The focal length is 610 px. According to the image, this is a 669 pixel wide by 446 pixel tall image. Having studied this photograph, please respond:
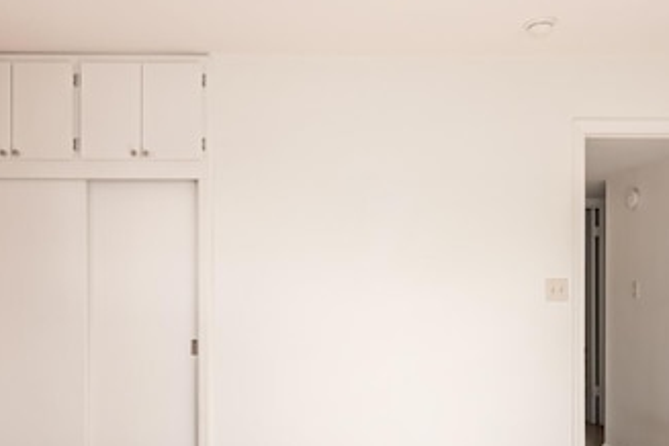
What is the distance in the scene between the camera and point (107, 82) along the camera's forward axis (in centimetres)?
314

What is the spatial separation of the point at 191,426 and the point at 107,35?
1.98 metres

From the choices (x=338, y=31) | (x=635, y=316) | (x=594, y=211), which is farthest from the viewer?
(x=594, y=211)

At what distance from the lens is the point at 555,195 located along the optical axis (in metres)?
3.17

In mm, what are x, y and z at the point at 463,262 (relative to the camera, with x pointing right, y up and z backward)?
(653, -211, -3120)

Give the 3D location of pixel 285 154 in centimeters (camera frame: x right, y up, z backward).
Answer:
(-25, 34, -314)

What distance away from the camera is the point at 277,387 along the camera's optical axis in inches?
119

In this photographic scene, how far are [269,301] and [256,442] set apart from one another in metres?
0.71

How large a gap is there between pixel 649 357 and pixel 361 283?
2326mm

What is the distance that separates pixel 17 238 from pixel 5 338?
52 centimetres

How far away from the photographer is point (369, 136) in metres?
3.17

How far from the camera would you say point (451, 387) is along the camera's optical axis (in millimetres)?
3067

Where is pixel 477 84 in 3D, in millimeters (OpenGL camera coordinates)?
(726, 692, -3206)

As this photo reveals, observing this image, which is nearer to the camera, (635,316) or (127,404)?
(127,404)

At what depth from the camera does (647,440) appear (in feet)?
13.3

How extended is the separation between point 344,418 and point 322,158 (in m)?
1.32

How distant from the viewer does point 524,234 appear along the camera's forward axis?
10.3 ft

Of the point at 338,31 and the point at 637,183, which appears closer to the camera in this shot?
the point at 338,31

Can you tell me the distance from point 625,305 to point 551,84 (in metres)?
2.10

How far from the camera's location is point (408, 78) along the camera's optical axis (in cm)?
320

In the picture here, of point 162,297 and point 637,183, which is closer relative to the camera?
point 162,297

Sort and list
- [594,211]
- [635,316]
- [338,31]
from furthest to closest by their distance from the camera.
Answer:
[594,211] → [635,316] → [338,31]

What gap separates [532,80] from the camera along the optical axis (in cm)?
322
